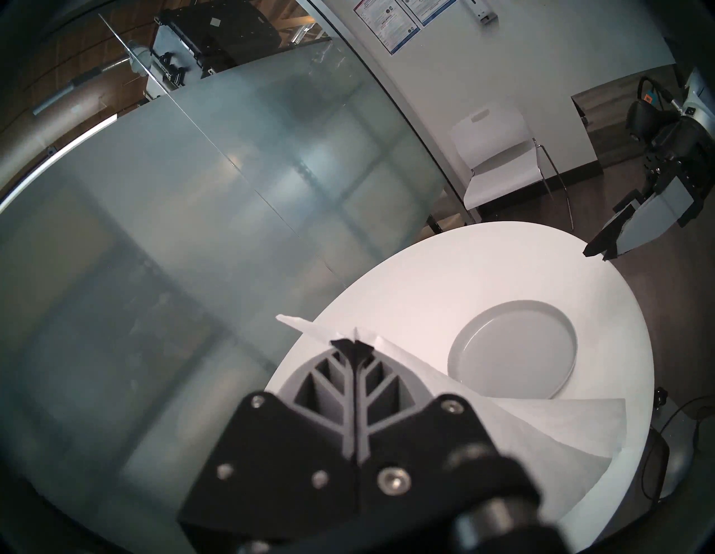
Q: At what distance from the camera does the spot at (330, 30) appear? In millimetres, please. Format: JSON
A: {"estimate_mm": 1620}
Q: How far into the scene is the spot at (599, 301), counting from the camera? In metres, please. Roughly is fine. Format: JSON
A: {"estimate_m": 0.33}
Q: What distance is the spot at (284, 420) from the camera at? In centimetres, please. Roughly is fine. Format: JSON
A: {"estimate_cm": 7}
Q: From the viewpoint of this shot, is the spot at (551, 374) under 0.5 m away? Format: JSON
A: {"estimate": true}
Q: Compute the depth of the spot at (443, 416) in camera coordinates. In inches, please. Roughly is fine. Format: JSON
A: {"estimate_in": 3}
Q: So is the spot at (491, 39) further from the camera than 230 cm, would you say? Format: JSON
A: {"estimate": false}
